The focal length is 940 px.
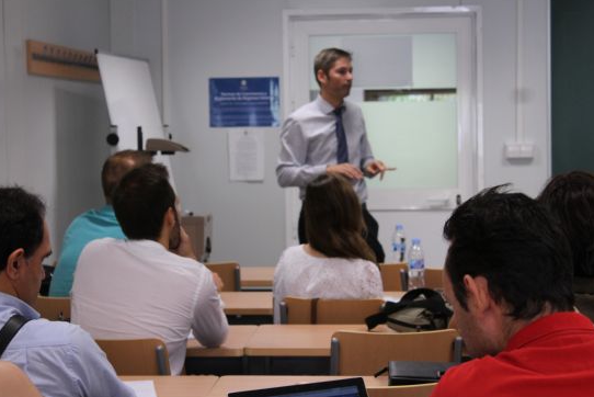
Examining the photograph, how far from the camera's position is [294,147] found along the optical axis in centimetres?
602

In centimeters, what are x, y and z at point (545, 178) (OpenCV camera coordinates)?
(202, -16, 765)

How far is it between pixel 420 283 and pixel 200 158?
3.27 metres

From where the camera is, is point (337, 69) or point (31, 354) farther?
point (337, 69)

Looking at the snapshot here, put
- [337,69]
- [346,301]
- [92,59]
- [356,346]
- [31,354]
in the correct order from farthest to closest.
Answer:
[92,59]
[337,69]
[346,301]
[356,346]
[31,354]

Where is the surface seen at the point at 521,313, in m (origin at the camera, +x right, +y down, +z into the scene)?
(0.37, 0.19, 1.55)

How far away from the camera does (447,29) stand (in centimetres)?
766

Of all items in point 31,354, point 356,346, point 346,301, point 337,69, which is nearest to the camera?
point 31,354

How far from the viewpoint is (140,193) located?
11.2ft

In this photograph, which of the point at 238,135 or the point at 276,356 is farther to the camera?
the point at 238,135

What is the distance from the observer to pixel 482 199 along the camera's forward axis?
5.34 feet

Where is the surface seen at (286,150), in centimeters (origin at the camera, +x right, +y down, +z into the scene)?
(-7, -30, 601)

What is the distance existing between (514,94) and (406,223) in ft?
4.46

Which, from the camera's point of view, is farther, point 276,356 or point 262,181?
point 262,181

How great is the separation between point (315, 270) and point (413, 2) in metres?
4.16

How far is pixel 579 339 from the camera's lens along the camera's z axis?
149cm

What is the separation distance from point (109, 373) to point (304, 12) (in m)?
5.64

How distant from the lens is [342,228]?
4.09 metres

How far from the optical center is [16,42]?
6.31 metres

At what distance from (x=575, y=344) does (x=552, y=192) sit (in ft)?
4.28

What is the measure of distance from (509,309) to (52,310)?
2.80 m

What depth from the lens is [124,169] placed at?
176 inches

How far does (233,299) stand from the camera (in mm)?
4575
